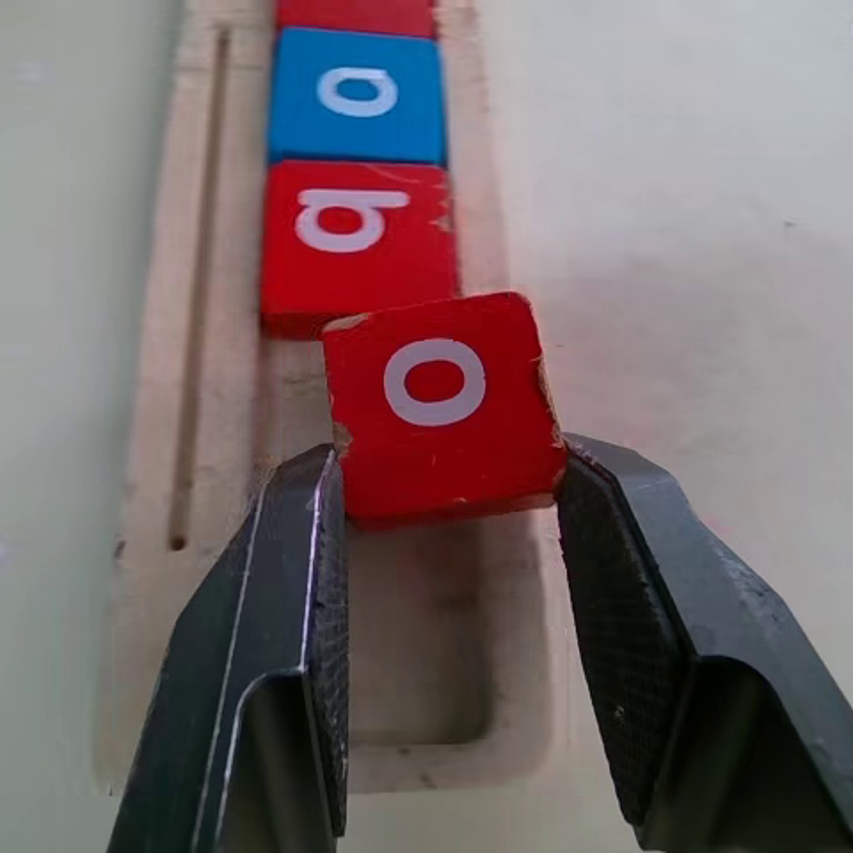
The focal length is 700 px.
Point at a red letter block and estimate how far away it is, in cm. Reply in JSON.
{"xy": [358, 239], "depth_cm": 12.1}
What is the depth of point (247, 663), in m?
0.061
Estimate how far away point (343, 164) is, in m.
0.127
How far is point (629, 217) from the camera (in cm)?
14.3
